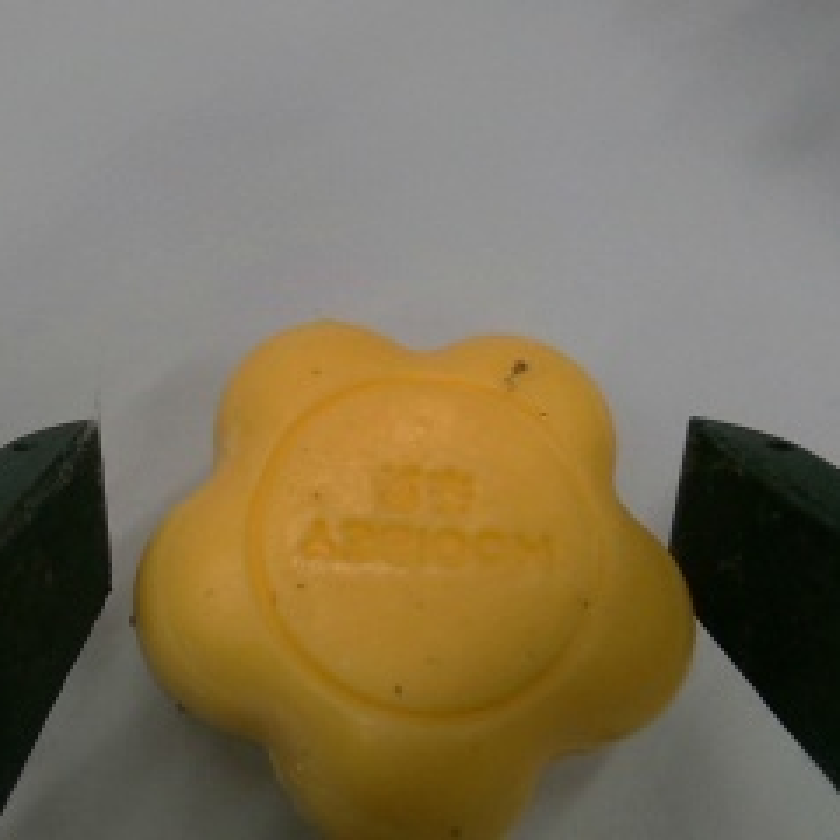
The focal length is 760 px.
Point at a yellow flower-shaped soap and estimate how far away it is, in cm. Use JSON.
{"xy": [418, 610], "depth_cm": 8.0}
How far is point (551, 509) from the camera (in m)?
0.09
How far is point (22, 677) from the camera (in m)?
0.07
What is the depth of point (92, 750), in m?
0.10
